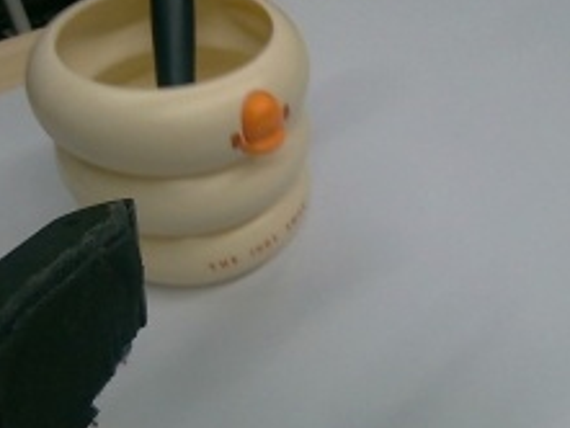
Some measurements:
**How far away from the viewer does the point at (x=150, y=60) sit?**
That's 26.2 centimetres.

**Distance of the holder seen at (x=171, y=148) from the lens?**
Maybe 19.1 centimetres.

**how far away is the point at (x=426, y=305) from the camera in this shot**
About 24.8 centimetres from the camera.

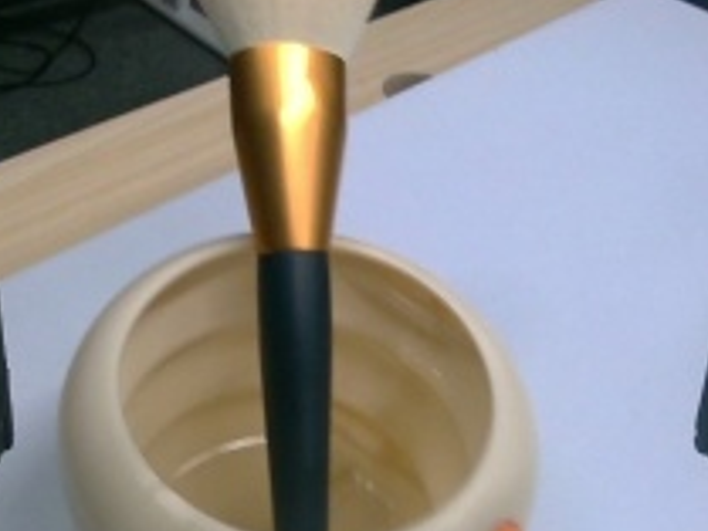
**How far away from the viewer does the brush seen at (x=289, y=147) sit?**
That's 16.4 centimetres.

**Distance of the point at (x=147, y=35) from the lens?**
Maybe 187.4 centimetres.

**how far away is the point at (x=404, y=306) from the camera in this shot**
About 18.7 centimetres from the camera.

